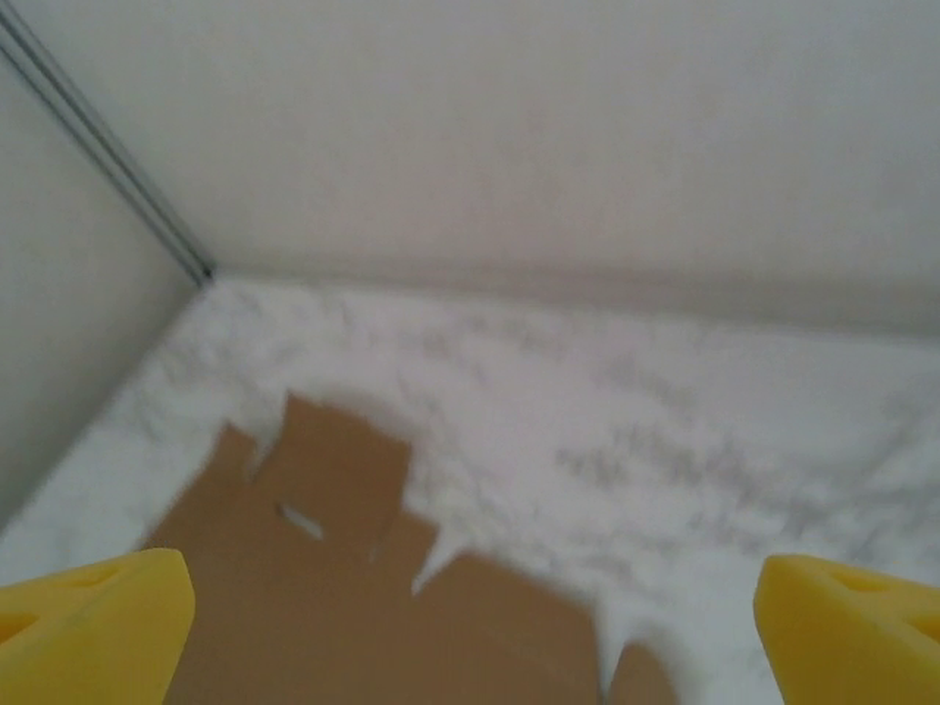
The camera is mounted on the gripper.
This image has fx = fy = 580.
How far apart sideways are the gripper tips and the cardboard at (312,617), and in what direction, in centimetres? Roughly is fine. Number only. Use signs: + is right.
Answer:
-13
How far away from the viewer does the cardboard at (312,617) sit, in centimetres? Roughly is fine. Number only.
Answer:
46
I'd like to know the vertical offset, gripper frame, from my fingers' line to the cardboard at (312,617). (Unit: centimetres) Roughly is fine. Number only. Use signs: + is up.
Answer:
-31
